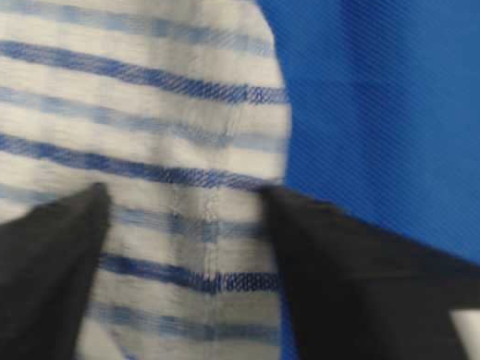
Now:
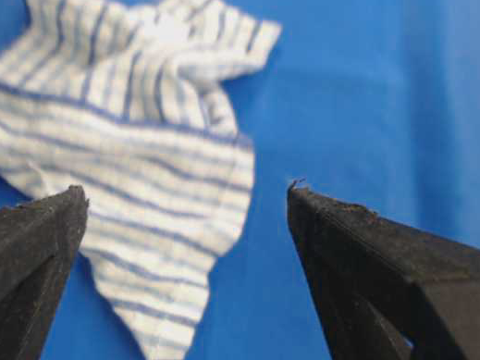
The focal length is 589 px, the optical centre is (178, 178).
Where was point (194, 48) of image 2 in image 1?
out of view
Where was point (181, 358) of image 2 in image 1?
out of view
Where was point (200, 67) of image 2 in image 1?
out of view
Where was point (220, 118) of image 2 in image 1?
out of view
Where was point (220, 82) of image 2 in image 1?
out of view
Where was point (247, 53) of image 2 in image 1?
out of view
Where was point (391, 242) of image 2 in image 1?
on the gripper
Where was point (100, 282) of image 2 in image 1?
out of view
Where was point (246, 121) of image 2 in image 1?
out of view
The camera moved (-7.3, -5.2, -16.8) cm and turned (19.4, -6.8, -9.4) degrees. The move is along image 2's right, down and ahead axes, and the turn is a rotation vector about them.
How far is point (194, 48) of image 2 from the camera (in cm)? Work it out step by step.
Same point in image 1: out of view, so can't triangulate
Depth ≈ 39.7 cm
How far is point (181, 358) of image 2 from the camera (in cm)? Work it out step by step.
Same point in image 1: out of view, so can't triangulate
Depth ≈ 31.2 cm
